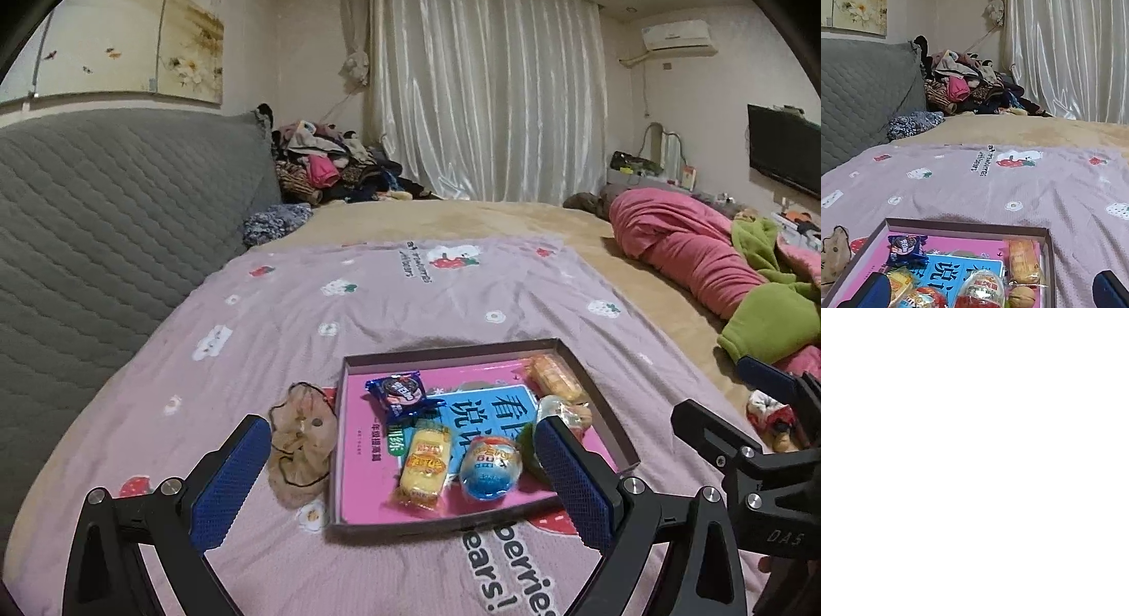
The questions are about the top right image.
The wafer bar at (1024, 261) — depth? 31.1 centimeters
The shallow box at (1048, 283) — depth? 28.6 centimeters
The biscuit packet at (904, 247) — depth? 35.9 centimeters
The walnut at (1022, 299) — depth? 24.9 centimeters
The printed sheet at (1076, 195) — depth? 51.0 centimeters
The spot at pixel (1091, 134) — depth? 111.1 centimeters
